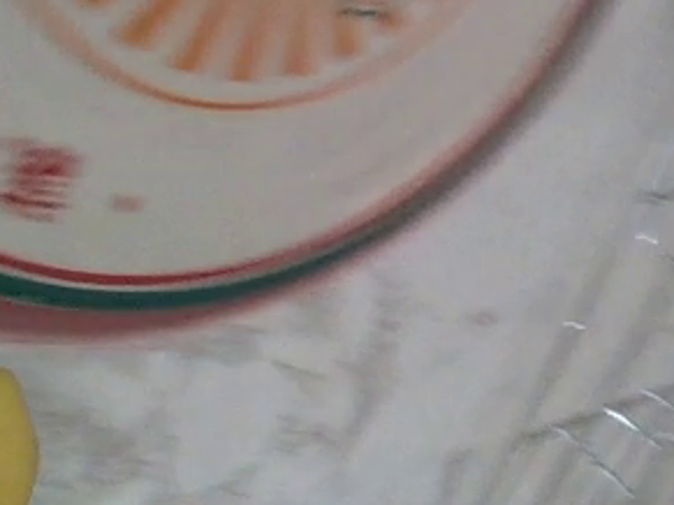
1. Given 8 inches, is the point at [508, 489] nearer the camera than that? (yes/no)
no
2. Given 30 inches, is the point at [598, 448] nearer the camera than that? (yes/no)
yes
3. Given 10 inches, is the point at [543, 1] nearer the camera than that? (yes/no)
yes
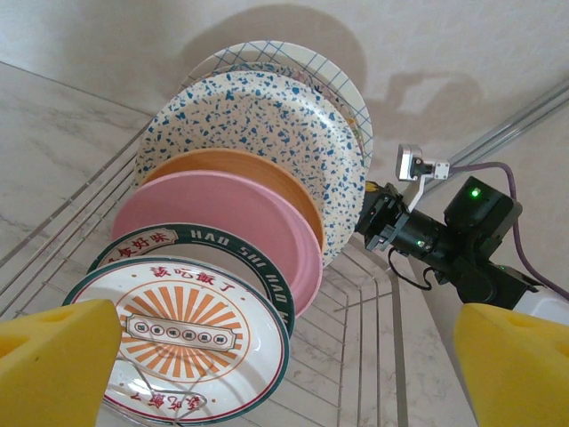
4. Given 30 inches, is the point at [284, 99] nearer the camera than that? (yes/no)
yes
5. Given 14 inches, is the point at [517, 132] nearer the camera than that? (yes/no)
no
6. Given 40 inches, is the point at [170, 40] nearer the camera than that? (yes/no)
yes
